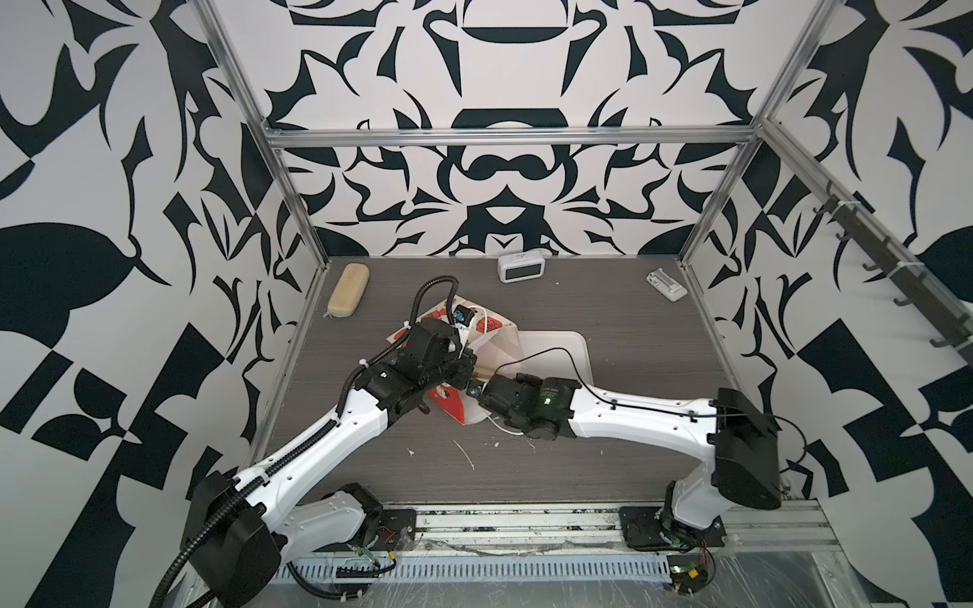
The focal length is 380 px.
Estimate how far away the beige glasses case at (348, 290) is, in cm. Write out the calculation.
True span: about 19.2 cm
Endpoints: (335, 319), (360, 262)
Apparent span = sqrt((360 - 335)^2 + (319 - 262)^2) = 62 px
Distance = focal length * true span / apparent span = 380 * 19.2 / 62 = 117.7 cm
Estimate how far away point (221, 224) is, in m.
0.823
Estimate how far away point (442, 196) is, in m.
1.115
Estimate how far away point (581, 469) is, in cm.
82.4
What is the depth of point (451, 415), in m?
0.820
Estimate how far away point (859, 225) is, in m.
0.660
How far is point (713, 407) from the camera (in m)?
0.462
